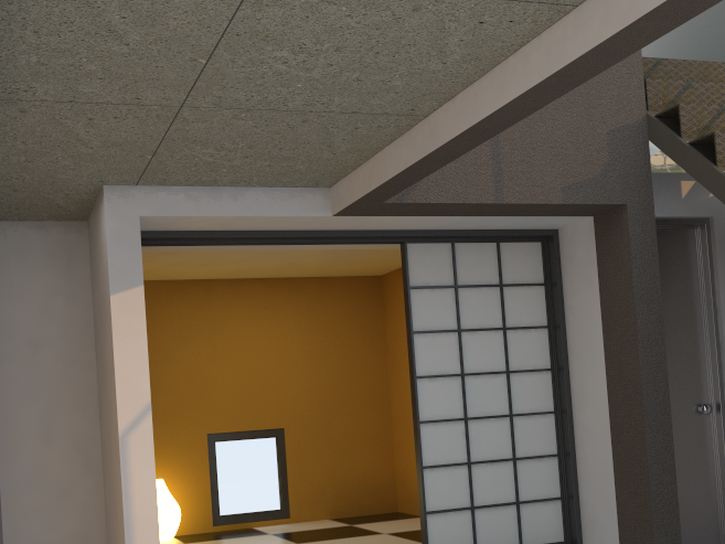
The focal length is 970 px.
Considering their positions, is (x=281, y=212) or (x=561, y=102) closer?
(x=281, y=212)

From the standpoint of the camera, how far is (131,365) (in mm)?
4573

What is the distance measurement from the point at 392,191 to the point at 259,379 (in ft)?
12.4

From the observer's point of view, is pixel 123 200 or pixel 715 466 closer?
pixel 123 200

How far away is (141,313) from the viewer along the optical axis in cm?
463

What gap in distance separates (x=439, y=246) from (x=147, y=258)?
2217 mm

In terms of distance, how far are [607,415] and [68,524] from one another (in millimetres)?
3044

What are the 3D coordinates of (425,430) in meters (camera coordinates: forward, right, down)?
(5.57, 0.36, 0.92)

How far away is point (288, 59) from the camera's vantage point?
3234 mm

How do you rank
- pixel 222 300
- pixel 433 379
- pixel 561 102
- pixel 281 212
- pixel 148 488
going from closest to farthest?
1. pixel 148 488
2. pixel 281 212
3. pixel 561 102
4. pixel 433 379
5. pixel 222 300

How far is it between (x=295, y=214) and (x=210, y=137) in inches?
40.7

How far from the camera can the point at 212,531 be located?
768cm

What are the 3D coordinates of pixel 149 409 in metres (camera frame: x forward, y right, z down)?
(4.57, -1.01, 0.65)

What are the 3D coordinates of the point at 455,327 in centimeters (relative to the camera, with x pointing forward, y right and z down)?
(574, 54, 33)

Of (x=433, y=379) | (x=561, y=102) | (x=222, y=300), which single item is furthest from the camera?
(x=222, y=300)

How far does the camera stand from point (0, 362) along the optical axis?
5127mm

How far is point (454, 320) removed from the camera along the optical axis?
574cm

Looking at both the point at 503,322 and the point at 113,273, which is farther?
the point at 503,322

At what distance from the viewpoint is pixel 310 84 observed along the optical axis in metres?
3.49

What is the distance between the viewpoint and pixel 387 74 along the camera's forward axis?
346 cm

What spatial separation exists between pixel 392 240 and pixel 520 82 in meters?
2.40

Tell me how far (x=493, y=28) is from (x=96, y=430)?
128 inches

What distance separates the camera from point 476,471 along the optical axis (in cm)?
564
